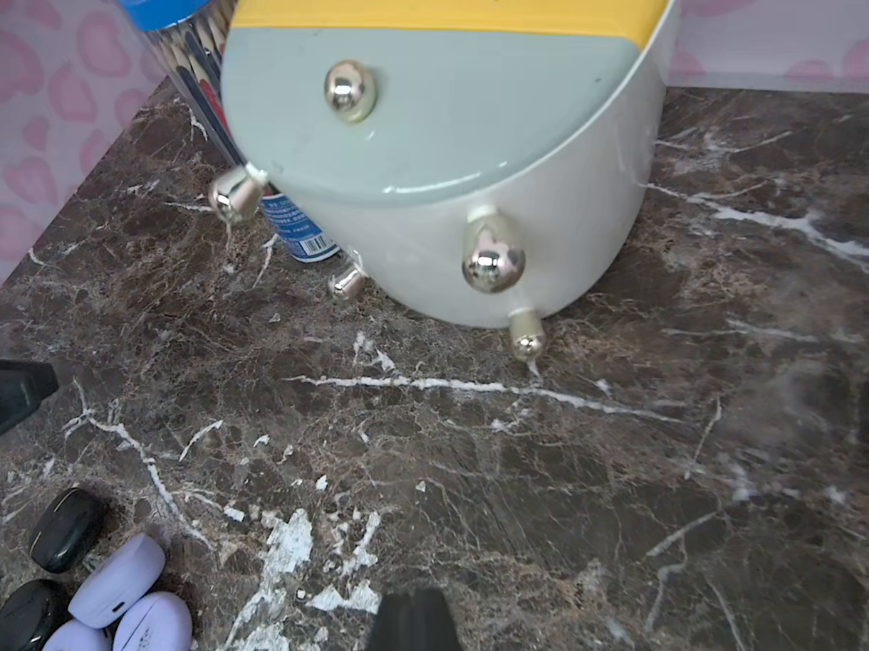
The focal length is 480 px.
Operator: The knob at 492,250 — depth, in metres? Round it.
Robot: 0.19
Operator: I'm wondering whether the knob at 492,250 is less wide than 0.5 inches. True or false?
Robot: False
